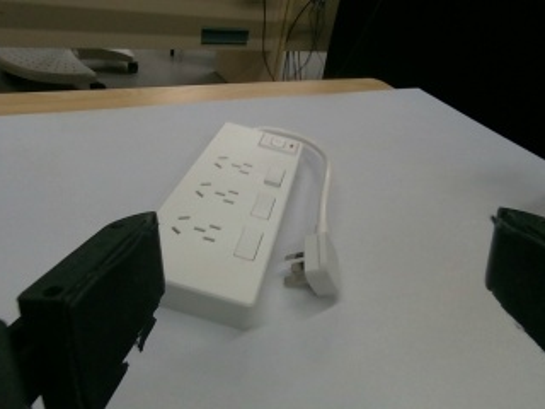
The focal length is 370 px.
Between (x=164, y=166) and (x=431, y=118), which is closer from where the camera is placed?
(x=164, y=166)

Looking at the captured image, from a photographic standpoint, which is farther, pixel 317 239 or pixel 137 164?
pixel 137 164

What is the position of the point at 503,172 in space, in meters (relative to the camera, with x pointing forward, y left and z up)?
(0.475, -0.305, 0.042)

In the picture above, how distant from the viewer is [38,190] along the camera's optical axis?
0.972 ft

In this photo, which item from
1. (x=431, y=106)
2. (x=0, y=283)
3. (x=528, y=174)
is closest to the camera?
(x=0, y=283)

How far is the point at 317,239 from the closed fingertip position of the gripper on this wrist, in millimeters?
145

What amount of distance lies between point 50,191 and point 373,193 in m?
0.293

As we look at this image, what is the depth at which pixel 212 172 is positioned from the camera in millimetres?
312

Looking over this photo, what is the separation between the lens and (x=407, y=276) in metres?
0.294

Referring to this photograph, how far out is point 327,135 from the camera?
1.521 feet

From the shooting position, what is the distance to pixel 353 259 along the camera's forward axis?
29.8cm

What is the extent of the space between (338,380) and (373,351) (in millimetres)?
34

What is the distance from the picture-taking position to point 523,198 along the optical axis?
431 millimetres

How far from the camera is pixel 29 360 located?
60mm

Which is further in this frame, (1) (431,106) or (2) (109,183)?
(1) (431,106)

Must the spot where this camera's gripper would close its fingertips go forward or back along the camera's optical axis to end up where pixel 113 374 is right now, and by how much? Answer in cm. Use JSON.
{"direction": "back", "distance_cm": 4.1}

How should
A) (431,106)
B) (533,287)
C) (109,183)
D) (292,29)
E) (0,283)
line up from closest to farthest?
(533,287) < (0,283) < (109,183) < (431,106) < (292,29)

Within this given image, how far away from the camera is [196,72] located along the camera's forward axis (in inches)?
86.49

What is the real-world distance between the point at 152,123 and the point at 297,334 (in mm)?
282

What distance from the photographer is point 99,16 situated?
1.274 m

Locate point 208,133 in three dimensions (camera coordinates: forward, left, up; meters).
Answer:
(0.410, 0.070, 0.078)

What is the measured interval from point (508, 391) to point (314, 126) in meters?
0.343

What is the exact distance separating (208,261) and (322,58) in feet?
5.893

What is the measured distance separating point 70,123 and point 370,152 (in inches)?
13.07

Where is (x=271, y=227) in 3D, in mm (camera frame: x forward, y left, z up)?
(274, 0, -17)

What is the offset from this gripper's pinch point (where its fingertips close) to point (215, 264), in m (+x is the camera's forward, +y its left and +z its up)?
(0.124, 0.050, -0.031)

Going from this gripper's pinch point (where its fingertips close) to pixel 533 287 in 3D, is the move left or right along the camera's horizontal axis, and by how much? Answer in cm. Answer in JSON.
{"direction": "right", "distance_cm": 4.1}
